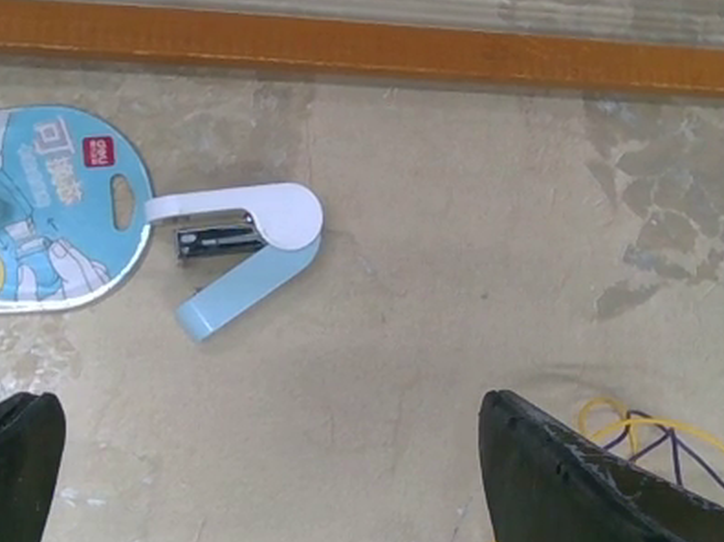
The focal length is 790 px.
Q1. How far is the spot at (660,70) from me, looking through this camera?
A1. 34.7 cm

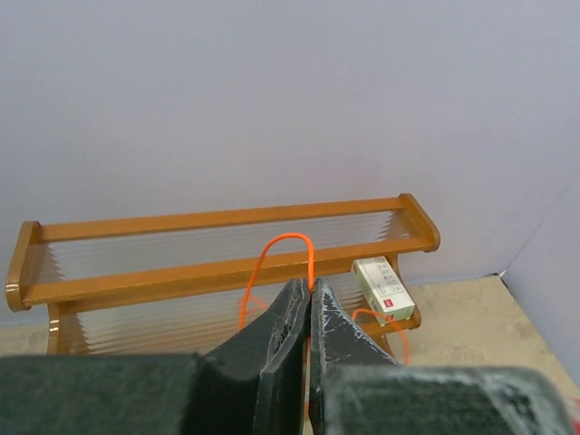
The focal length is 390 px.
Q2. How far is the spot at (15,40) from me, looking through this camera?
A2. 41.0 cm

